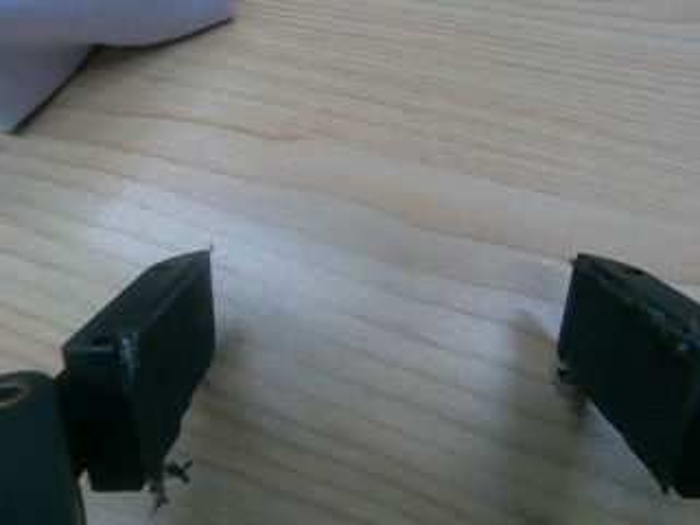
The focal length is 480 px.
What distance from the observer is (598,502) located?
89mm

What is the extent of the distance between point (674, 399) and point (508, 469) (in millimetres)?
37

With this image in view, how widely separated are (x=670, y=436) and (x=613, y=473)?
0.032m

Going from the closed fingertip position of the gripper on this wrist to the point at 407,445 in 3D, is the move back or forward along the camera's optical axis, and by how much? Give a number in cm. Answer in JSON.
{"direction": "back", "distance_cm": 1.9}

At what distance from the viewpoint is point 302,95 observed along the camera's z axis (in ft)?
0.459

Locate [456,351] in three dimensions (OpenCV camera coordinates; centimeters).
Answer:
(2.3, 1.9, 10.3)

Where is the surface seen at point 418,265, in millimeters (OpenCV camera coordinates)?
(16, 1, 113)

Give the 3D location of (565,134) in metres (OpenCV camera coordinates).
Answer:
(0.060, -0.036, 0.134)

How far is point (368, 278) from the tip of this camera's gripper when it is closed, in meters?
0.005

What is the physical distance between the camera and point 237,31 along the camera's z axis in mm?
153

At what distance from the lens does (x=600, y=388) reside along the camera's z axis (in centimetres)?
7.9

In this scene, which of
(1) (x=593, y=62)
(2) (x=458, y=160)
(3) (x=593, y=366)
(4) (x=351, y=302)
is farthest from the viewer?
(1) (x=593, y=62)

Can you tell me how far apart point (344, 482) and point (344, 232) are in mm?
56

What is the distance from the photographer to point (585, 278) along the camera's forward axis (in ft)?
0.269

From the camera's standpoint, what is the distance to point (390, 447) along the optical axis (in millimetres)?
93

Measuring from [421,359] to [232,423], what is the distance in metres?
0.041

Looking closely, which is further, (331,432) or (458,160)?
(458,160)

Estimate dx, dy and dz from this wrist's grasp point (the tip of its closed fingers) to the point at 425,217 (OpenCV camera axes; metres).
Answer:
(0.012, -0.020, 0.007)

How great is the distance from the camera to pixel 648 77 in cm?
14.6

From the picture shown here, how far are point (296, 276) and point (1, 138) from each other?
95 mm

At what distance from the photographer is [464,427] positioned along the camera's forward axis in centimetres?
9.5

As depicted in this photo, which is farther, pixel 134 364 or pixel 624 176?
pixel 624 176

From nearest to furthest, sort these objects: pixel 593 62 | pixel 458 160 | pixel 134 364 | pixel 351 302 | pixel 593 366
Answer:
pixel 134 364 → pixel 593 366 → pixel 351 302 → pixel 458 160 → pixel 593 62

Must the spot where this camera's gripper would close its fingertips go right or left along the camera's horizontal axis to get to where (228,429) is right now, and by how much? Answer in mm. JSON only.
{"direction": "left", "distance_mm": 31}

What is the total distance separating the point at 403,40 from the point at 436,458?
0.409ft

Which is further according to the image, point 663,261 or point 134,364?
point 663,261

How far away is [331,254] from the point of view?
114 mm
